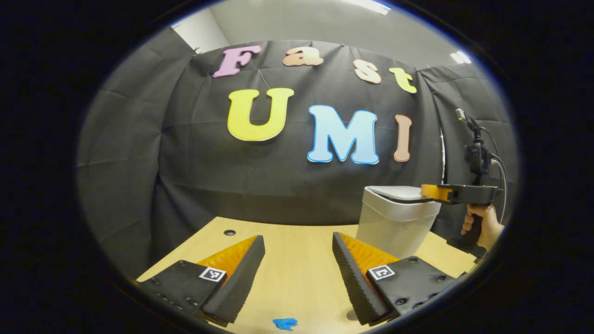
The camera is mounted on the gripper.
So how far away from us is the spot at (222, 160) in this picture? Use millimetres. About 679mm
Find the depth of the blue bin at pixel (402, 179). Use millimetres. I can't spot any blue bin.
